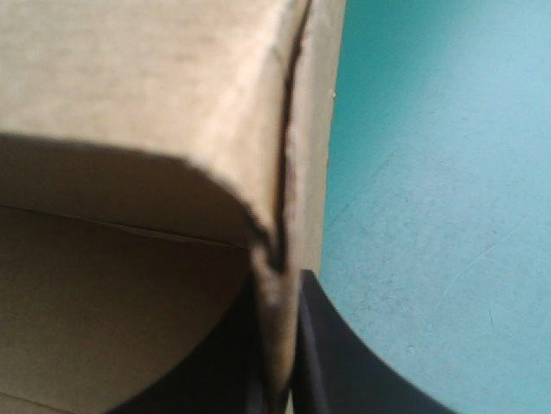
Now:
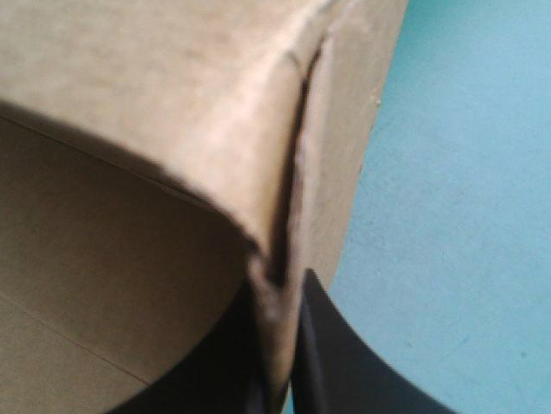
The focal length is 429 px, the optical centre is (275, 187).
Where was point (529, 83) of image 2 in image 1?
[527, 109]
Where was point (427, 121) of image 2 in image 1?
[423, 162]
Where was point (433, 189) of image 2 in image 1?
[447, 238]
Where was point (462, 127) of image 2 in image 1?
[464, 164]
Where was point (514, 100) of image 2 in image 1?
[515, 129]
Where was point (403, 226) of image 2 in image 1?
[419, 287]
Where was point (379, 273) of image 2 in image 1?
[400, 354]
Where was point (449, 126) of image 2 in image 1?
[449, 165]
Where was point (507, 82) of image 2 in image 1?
[502, 111]
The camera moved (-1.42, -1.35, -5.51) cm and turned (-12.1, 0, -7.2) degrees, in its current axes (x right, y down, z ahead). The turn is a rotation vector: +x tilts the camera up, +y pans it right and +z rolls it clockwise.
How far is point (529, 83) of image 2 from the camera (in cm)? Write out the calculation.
Same point in image 1: (527, 109)
Lens distortion: small
Corrected for the turn = (527, 109) rotated by (12.1, 0, 7.2) degrees = (555, 46)
Parallax in y = 46 - 83 = -37 px
Pixels from centre = 46 - 187 = -141 px
Depth = (focal length * move down - pixels from centre * move ahead) / parallax = (429 * (-1.35) - (-141) * (-5.51)) / (-37) = (-579.15 - 776.91) / (-37) = -1356.06 / (-37) = 36.7 cm
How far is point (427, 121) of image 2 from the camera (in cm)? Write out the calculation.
Same point in image 1: (423, 162)
Lens distortion: small
Corrected for the turn = (423, 162) rotated by (12.1, 0, 7.2) degrees = (435, 89)
Parallax in y = 89 - 121 = -32 px
Pixels from centre = 89 - 187 = -98 px
Depth = (focal length * move down - pixels from centre * move ahead) / parallax = (429 * (-1.35) - (-98) * (-5.51)) / (-32) = (-579.15 - 539.98) / (-32) = -1119.13 / (-32) = 35.0 cm
